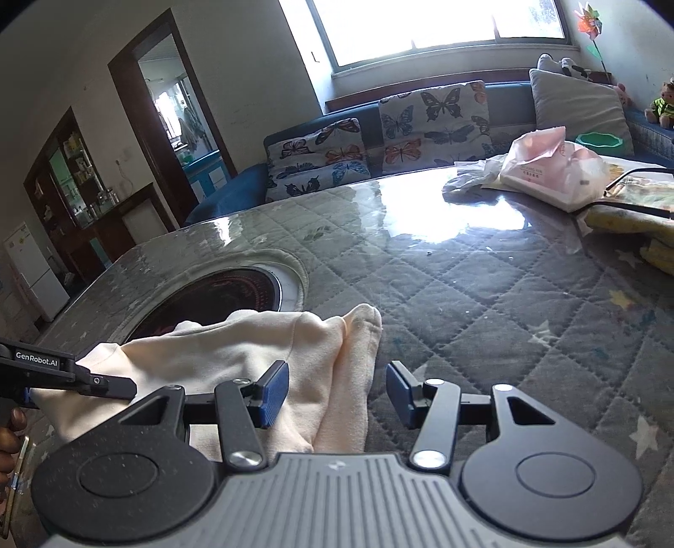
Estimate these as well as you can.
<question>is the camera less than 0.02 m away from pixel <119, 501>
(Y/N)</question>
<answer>N</answer>
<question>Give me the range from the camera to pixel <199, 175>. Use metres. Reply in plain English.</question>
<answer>I'd estimate 3.08 m.</answer>
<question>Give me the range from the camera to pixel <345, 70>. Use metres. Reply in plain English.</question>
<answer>Around 2.08 m.</answer>
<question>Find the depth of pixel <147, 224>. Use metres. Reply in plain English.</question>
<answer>Pixel <147, 224> sits about 2.59 m away.</answer>
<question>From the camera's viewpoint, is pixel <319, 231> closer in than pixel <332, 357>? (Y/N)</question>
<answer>N</answer>
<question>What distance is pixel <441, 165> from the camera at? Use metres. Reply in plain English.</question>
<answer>1.45 m or so.</answer>
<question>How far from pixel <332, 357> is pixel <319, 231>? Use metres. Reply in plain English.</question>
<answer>approx 0.25 m</answer>
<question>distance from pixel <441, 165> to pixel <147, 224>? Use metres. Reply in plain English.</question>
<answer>It's about 2.63 m.</answer>
